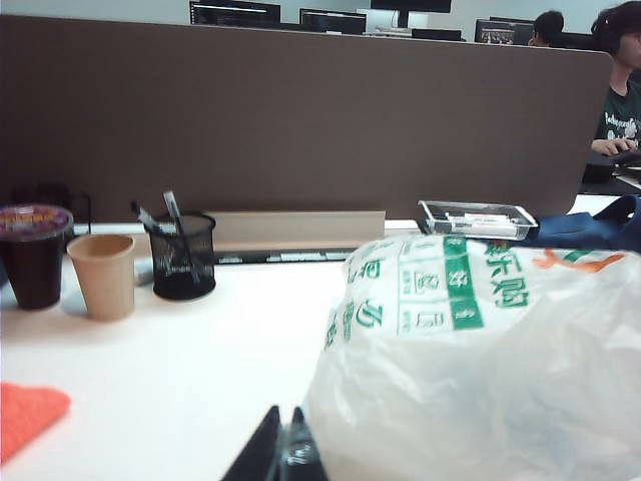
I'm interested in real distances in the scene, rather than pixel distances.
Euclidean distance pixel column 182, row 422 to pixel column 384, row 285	225 millimeters
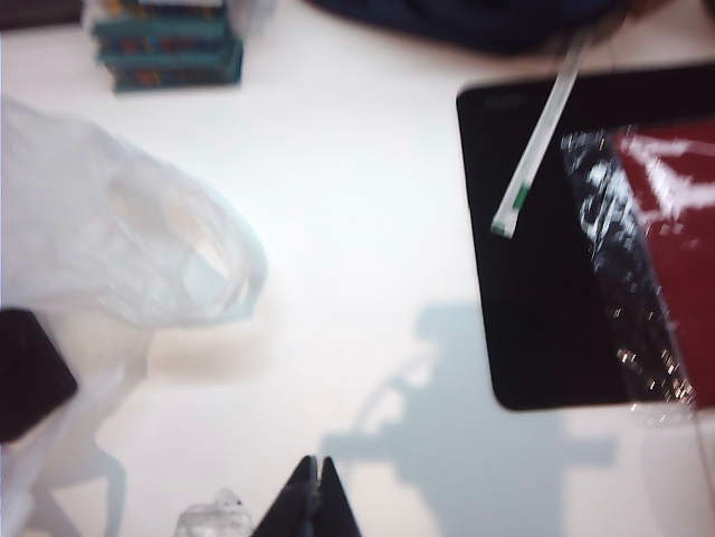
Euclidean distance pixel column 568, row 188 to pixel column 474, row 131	93 millimeters
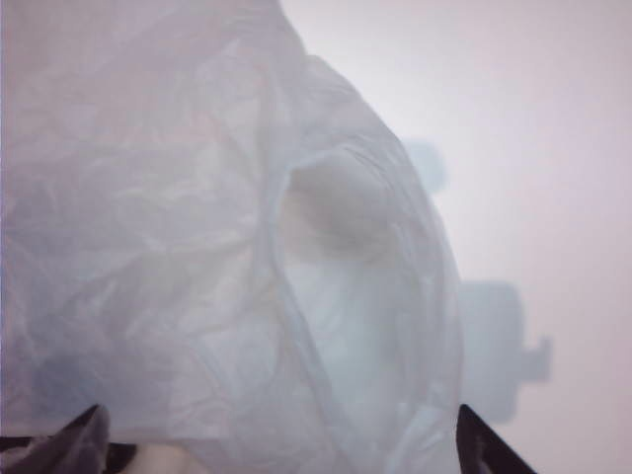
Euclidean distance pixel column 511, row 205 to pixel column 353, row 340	100 millimeters
